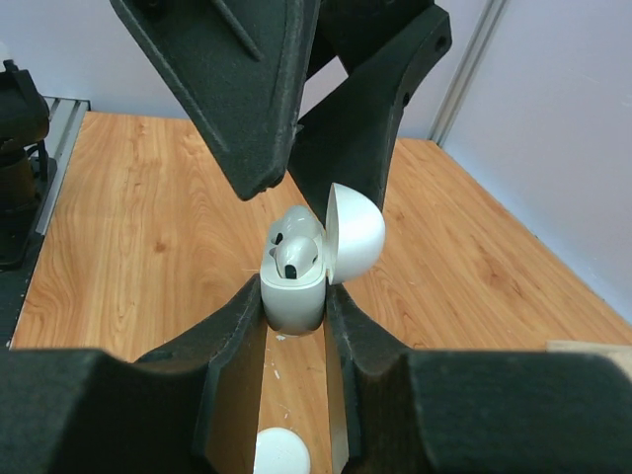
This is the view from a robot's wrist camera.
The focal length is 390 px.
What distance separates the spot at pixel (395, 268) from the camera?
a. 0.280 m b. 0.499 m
b.
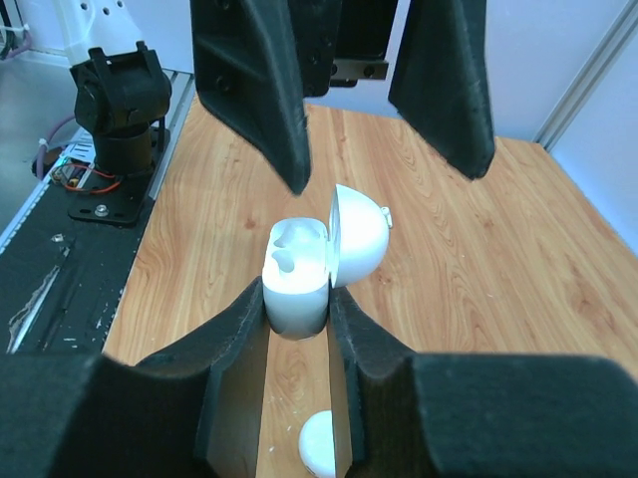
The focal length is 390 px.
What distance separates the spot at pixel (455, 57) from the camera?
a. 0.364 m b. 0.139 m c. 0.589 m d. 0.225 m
b.
